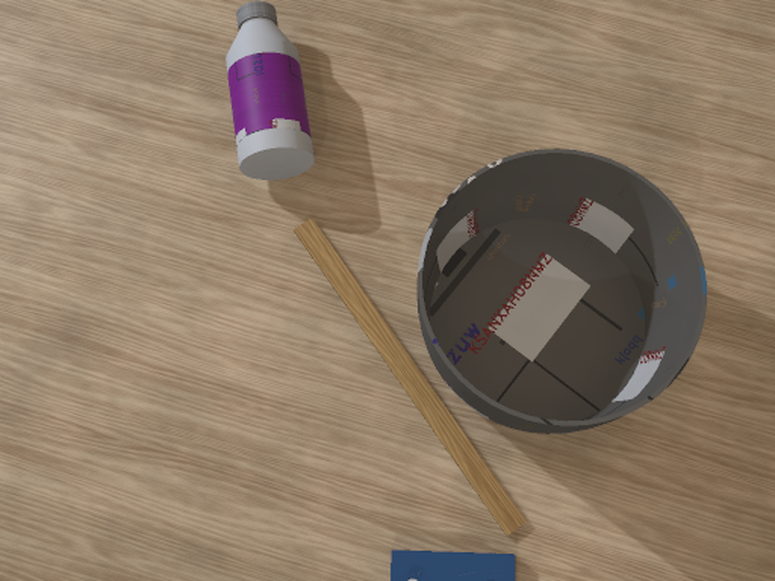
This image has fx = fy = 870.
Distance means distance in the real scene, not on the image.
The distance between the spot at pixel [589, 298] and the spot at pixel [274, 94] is 26.6 cm.
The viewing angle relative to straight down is 16 deg.
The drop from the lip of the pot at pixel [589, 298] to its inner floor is 9.7 cm.
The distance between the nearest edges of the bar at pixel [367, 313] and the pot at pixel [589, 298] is 1.1 cm.
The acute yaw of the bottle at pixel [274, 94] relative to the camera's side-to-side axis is 81 deg.
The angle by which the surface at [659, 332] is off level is 82 deg.
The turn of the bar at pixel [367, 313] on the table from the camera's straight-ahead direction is 32 deg.
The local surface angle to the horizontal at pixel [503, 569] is 0 deg.
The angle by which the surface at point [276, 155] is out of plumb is 1 deg.
